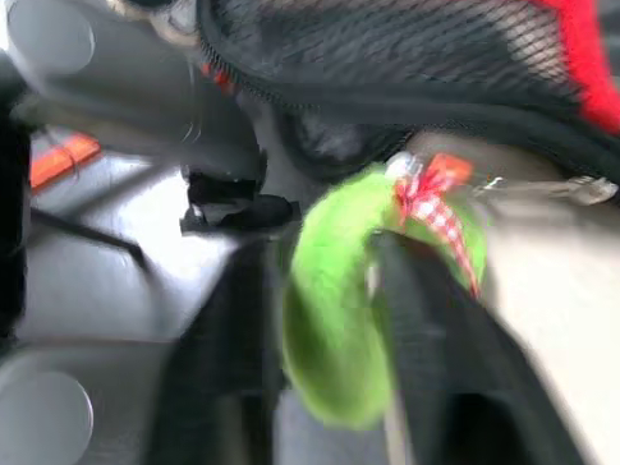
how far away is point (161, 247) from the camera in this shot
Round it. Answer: Around 98 cm.
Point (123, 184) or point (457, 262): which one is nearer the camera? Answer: Point (457, 262).
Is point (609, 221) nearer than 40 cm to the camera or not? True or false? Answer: True.
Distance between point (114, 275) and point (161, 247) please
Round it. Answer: Around 11 cm.
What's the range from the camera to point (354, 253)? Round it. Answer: Around 10 cm.
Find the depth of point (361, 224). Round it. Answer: Around 11 cm.
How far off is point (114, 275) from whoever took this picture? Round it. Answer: Around 98 cm.
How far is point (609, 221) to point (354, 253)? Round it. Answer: Around 11 cm.
